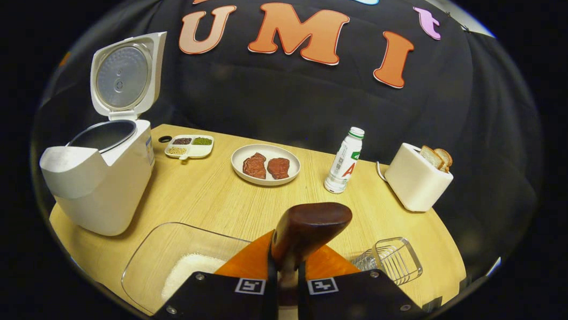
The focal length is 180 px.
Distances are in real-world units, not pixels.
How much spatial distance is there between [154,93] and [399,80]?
87.6 cm

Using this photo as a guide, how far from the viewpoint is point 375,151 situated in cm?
74.2

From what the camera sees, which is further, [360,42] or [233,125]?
[233,125]

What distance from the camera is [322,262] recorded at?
0.303ft

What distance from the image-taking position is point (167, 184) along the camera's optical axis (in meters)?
0.370

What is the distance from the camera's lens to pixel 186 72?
0.638m

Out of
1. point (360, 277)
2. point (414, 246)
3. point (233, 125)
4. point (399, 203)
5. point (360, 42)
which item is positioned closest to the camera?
point (360, 277)

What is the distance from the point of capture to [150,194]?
0.323 meters

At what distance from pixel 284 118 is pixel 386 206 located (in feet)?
1.792

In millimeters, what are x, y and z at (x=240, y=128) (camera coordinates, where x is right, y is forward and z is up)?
(-200, 761, 166)

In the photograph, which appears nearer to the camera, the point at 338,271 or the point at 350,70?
the point at 338,271

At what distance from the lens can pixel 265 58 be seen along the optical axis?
22.62 inches

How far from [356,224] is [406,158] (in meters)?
0.302

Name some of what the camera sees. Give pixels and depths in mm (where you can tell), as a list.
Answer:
- lid (122, 76)
- pale wooden worktop (208, 196): 369 mm

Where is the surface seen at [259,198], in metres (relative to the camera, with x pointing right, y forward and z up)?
(-0.059, 0.398, -0.104)

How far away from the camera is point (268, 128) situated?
0.743m

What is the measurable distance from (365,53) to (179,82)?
880mm

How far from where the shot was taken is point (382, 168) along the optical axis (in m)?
0.640
